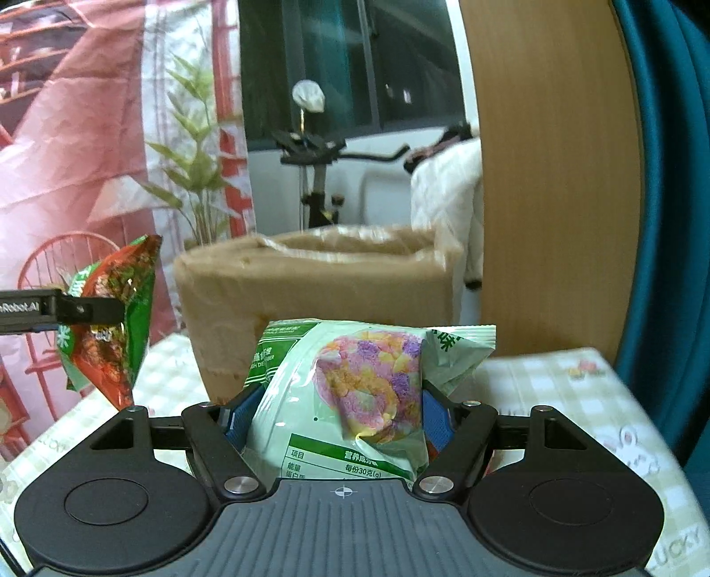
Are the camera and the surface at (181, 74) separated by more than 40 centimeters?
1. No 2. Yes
2
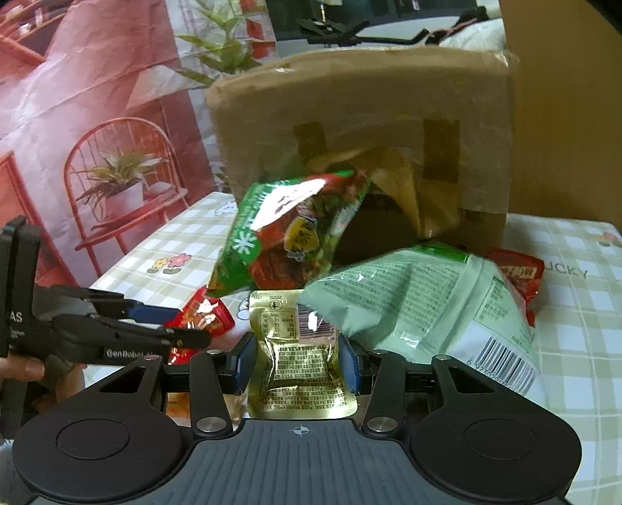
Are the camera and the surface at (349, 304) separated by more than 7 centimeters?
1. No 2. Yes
2
